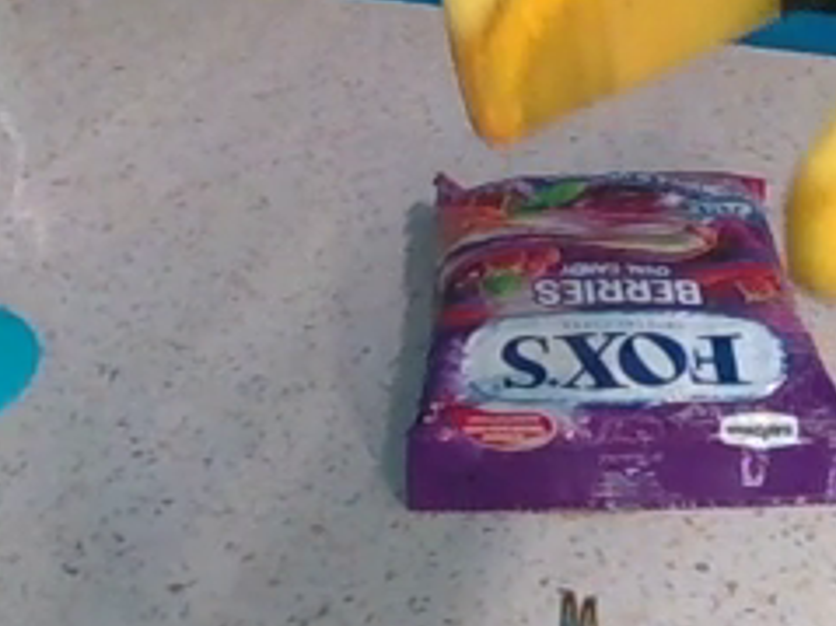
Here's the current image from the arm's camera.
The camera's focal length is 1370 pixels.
Prompt: In standard image coordinates, is the x value of the purple packet @ x=620, y=347 less than half the image width?
Response: No.

Prompt: If the camera wanted to lean toward the purple packet @ x=620, y=347, which way would it lean, right or left?
Response: Right.

